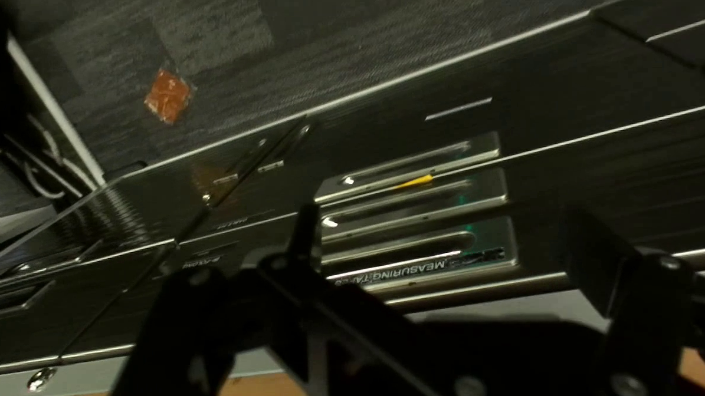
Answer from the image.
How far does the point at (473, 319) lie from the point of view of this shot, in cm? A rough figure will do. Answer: Roughly 24 cm.
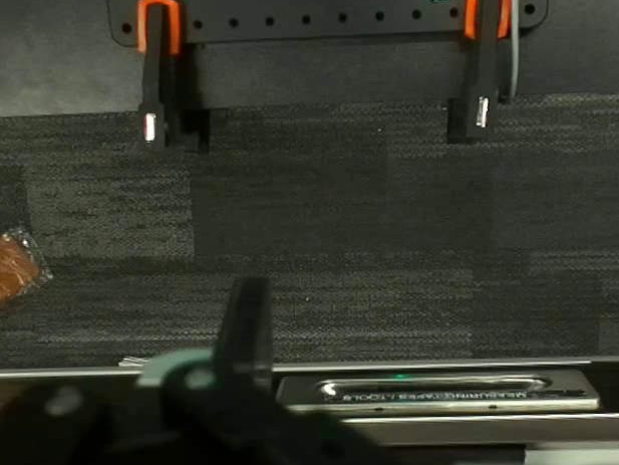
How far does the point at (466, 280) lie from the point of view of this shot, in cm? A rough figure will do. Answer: Roughly 147 cm.
